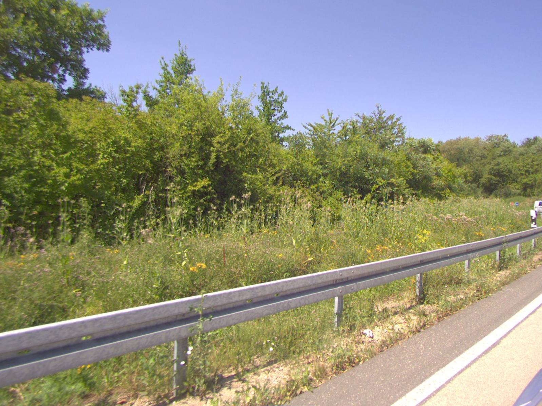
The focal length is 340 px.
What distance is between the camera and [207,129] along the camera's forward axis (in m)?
12.3

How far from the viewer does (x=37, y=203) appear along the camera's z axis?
912cm

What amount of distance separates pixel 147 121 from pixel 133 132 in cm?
88

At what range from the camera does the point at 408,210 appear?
9.48 m

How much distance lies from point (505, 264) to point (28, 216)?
12.2 m

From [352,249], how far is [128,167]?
7.70 meters

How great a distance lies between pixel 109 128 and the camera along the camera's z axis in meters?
11.7

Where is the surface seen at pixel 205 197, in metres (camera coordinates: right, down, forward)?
(-2.29, -0.19, 11.96)

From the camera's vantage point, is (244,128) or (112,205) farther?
(244,128)

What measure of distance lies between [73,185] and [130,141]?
204cm

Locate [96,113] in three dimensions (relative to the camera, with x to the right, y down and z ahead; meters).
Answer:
(-5.51, -2.75, 10.85)

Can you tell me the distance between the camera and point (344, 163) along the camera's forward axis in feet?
59.4

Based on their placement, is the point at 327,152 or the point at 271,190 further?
the point at 327,152

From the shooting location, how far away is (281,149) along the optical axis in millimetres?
18098

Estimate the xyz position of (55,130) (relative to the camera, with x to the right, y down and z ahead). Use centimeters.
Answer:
(-561, -183, 897)

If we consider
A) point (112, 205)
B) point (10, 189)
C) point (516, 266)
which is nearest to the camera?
point (516, 266)

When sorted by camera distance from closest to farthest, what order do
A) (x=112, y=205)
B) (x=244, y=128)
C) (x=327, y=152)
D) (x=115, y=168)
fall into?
(x=112, y=205)
(x=115, y=168)
(x=244, y=128)
(x=327, y=152)

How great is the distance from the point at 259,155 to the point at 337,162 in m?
4.38

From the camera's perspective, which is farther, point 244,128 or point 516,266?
point 244,128

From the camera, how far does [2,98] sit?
8.54 metres

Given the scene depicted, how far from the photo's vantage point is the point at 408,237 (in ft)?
31.2

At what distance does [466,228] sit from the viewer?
10753mm

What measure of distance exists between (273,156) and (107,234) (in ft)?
32.1
